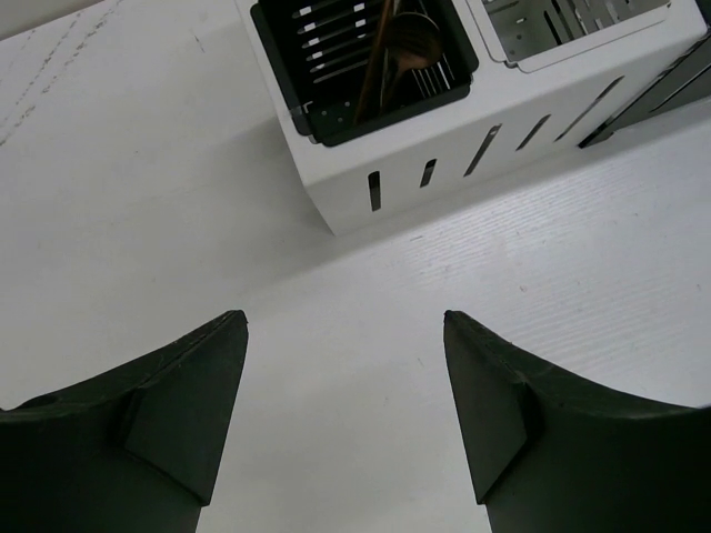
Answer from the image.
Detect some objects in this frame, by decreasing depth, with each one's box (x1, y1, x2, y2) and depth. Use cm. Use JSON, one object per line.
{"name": "black plastic basket", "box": [251, 0, 479, 147], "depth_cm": 25.3}
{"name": "wooden spoon", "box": [381, 12, 443, 112], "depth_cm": 20.7}
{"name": "white utensil holder", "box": [236, 0, 707, 234], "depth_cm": 18.7}

